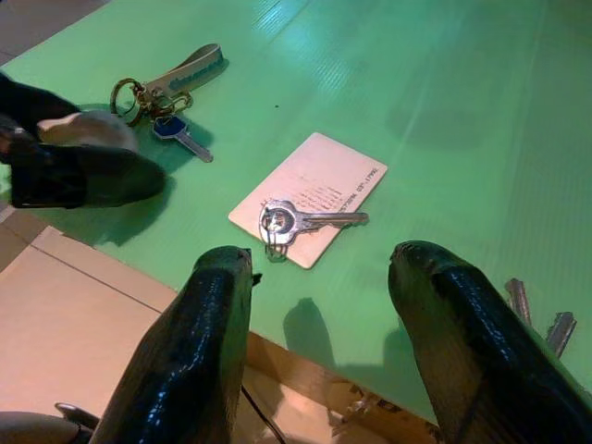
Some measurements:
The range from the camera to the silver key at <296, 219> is 18 centimeters.
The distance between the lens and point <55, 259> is 82 centimeters.
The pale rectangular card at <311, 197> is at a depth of 19 centimeters.
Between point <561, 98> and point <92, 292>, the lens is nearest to point <561, 98>.
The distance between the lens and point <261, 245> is 17 centimeters.
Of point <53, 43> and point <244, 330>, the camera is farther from point <53, 43>.
